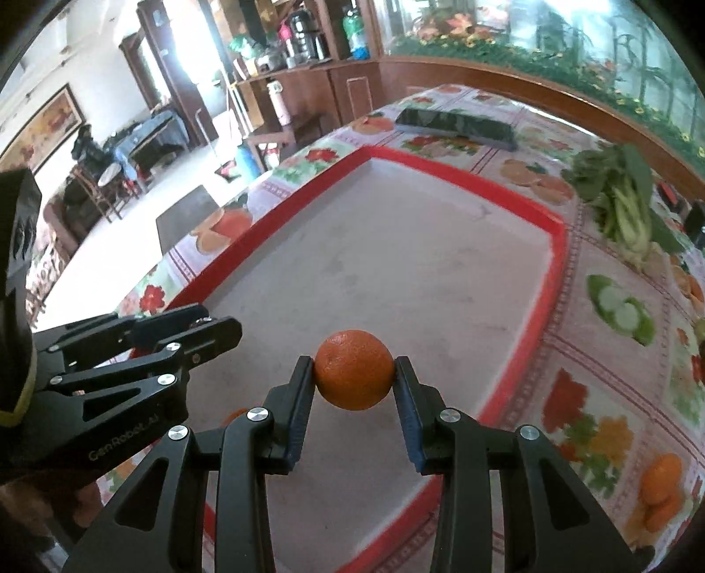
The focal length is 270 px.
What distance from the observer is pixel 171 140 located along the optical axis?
272.3 cm

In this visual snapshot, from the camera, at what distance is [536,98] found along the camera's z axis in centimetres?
64.7

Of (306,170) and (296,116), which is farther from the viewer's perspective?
(296,116)

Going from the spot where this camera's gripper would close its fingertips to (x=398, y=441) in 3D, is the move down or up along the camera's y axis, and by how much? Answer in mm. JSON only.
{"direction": "down", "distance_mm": 41}

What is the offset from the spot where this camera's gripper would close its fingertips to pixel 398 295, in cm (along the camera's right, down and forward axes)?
(3.0, -3.6, 4.6)

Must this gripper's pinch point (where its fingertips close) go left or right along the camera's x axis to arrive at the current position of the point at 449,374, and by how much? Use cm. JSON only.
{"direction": "right", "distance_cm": 5.4}

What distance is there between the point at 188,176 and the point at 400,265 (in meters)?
2.965

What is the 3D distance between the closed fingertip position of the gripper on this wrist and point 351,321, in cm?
4.6

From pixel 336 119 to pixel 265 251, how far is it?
132.1 centimetres

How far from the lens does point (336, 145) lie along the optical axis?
0.989ft

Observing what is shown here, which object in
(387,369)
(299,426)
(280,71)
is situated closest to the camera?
(299,426)

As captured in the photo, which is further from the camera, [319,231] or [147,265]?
[147,265]

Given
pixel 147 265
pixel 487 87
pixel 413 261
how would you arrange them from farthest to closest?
pixel 147 265 → pixel 487 87 → pixel 413 261

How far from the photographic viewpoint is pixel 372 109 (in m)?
1.150

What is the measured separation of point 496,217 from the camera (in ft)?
0.641

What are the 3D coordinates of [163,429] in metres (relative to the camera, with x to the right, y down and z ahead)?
(-0.062, 0.045, 0.065)

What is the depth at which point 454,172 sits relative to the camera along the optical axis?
20.1 centimetres

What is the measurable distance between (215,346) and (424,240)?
0.523ft

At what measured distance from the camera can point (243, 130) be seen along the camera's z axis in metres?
1.684

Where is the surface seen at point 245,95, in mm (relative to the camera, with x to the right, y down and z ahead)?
(-755, -1423, 1450)

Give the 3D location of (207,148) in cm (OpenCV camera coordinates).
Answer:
(-175.4, -178.9, 264.5)

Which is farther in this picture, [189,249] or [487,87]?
[487,87]

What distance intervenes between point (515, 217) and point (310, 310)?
17.5 centimetres

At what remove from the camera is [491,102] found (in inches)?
13.68

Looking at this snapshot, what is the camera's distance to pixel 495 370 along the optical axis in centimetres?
13.6

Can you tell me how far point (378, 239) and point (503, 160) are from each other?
0.197m

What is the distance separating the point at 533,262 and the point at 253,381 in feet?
0.704
